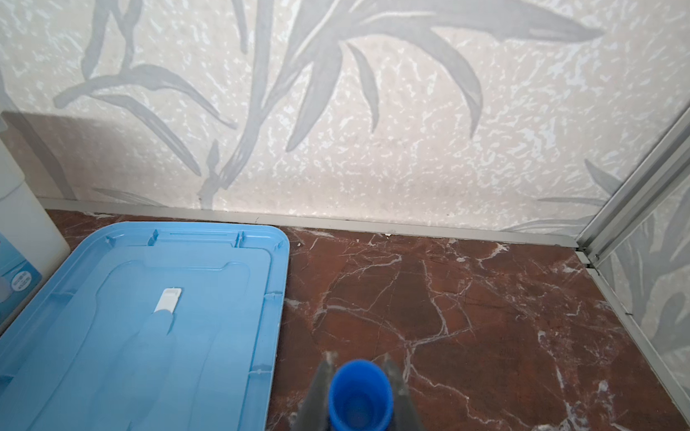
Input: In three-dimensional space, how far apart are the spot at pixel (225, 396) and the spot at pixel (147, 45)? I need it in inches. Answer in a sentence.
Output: That's roughly 13.4 inches.
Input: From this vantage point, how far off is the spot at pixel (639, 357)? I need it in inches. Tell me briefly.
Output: Estimated at 11.8 inches.
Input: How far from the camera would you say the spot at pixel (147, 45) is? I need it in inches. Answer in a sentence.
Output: The spot at pixel (147, 45) sits about 12.0 inches away.
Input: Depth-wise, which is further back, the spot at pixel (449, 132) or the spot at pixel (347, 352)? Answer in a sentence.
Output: The spot at pixel (449, 132) is the farther one.
